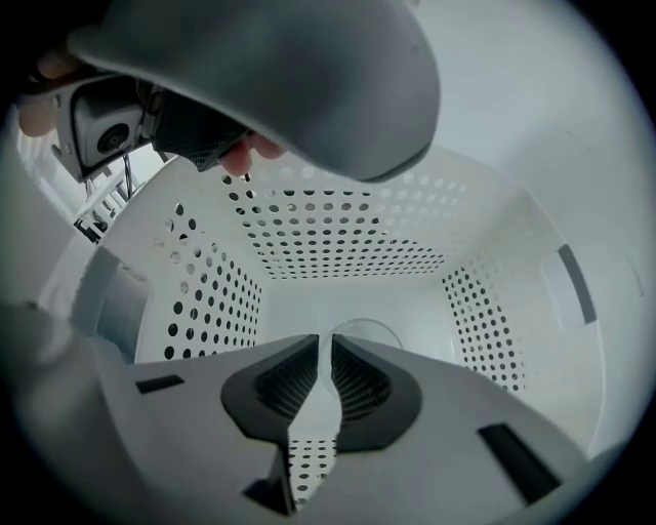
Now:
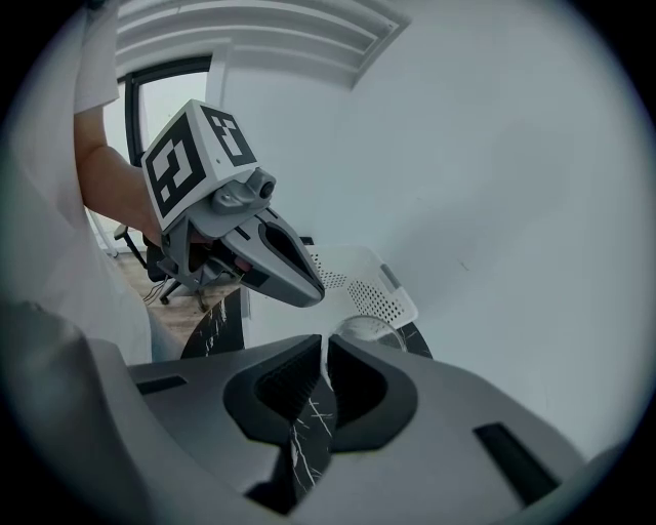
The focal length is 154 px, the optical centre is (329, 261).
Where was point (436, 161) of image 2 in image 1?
out of view
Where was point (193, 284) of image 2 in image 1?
moved
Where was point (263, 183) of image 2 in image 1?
moved
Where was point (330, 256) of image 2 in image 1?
[441, 194]
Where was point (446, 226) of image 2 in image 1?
out of view
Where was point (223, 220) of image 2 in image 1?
moved
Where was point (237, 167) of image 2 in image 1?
moved
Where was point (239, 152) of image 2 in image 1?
moved
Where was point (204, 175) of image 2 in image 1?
moved
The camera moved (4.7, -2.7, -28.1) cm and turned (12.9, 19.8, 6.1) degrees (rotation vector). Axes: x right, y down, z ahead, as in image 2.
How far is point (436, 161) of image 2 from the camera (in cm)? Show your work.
In image 1: out of view, so can't triangulate
Depth ≈ 42.3 cm
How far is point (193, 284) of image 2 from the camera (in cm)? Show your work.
In image 1: it moved, so can't triangulate
Depth ≈ 13.0 cm
